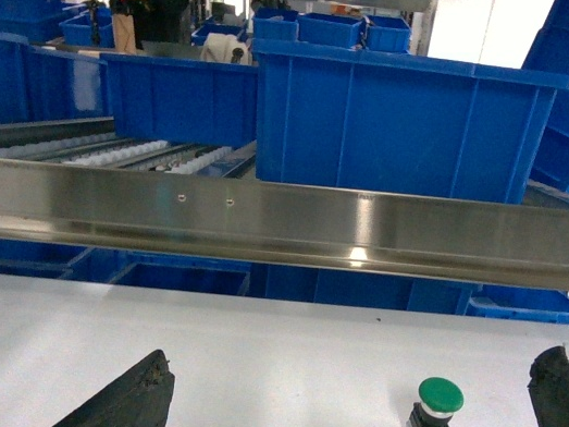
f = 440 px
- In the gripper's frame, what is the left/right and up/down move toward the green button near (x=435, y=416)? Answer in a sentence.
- Move 3.7 inches right and 8.8 inches down to align with the green button near (x=435, y=416).
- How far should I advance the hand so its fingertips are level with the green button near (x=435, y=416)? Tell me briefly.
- Close to 7.2 inches.
